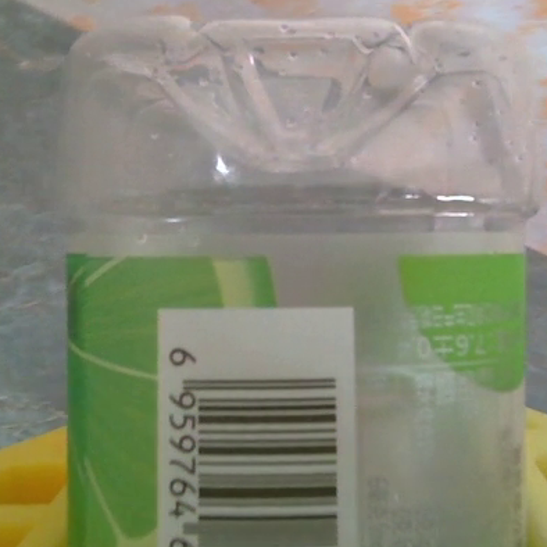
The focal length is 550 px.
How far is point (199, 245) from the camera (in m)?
0.059
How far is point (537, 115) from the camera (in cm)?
43.6
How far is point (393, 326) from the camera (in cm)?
5.7
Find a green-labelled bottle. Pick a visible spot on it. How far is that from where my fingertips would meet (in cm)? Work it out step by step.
Where the fingertips would meet: at (301, 424), depth ≈ 9.4 cm
Green-labelled bottle: at (300, 346), depth ≈ 5.6 cm
Ahead = object depth - fingertip depth = 5.6 - 9.4 = -3.8 cm
Right of the fingertips ≈ -0.1 cm
Down from the fingertips ≈ -2.2 cm
Straight-line distance = √(ahead² + right² + down²) = √((-3.8)² + (-0.1)² + (-2.2)²) = 4.4 cm
